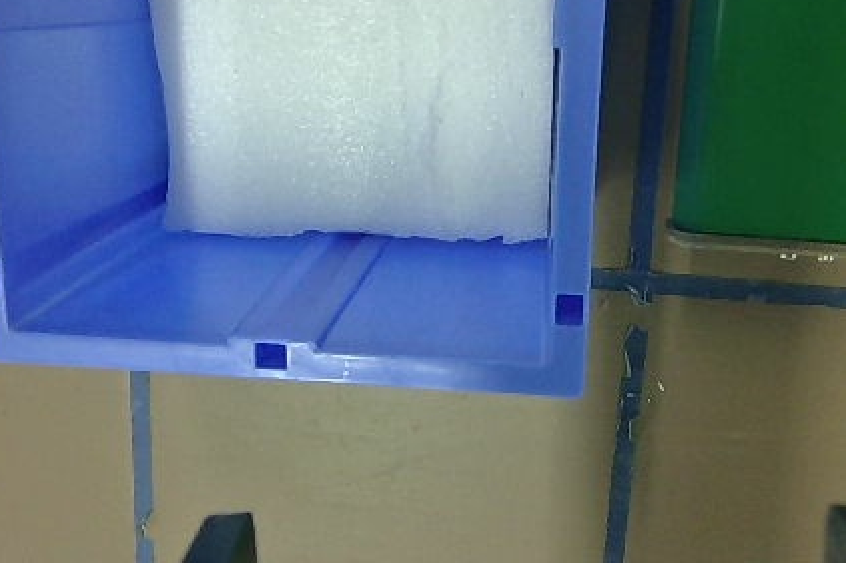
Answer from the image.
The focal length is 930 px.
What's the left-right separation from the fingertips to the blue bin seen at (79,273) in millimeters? 157 mm to the left
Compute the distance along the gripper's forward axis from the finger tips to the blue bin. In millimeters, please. approximately 190 mm
